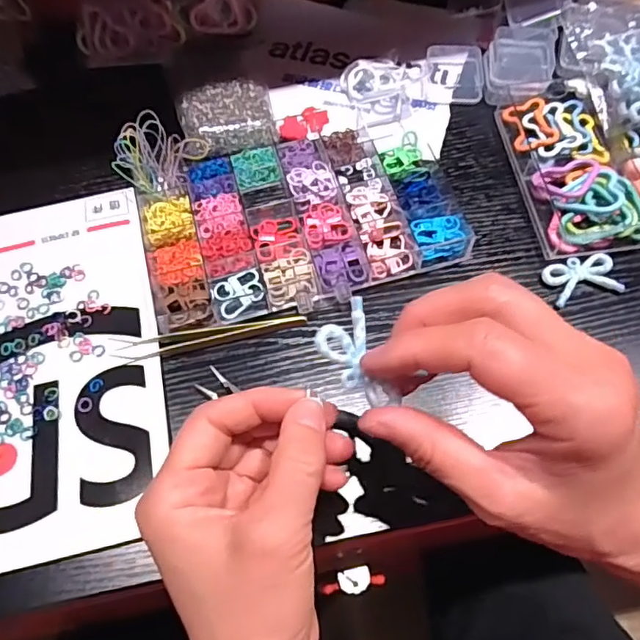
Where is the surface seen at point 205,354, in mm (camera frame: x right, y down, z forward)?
(-72, 21, 353)

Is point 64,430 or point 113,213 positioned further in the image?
point 113,213

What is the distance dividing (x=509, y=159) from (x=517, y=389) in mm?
274

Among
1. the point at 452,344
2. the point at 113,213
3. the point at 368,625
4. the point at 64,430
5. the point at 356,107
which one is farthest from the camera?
the point at 368,625

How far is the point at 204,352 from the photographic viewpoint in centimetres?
35.3

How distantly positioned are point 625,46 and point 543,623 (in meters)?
0.448

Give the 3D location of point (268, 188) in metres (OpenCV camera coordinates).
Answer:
(-0.037, -0.095, 0.406)

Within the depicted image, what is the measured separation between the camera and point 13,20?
459 millimetres

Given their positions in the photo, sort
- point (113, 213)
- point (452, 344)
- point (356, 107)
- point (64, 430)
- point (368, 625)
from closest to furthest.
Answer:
point (452, 344)
point (64, 430)
point (113, 213)
point (356, 107)
point (368, 625)

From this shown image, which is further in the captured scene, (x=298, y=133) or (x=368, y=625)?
(x=368, y=625)

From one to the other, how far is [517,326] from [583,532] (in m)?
0.083

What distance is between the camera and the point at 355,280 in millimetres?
364

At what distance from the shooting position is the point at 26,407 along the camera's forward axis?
340 mm

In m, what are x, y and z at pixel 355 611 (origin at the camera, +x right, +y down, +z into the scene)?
(0.059, 0.483, 0.933)

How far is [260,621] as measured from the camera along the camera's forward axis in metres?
0.205

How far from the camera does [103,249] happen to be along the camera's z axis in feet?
1.259

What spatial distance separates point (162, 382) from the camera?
343mm

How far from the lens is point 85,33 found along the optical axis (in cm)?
45.5

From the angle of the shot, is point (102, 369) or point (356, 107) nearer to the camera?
point (102, 369)

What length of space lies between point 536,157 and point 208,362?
0.273 metres

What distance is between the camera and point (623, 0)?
16.99 inches

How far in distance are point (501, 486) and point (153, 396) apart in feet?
0.691

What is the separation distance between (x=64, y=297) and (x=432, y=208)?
0.833 feet
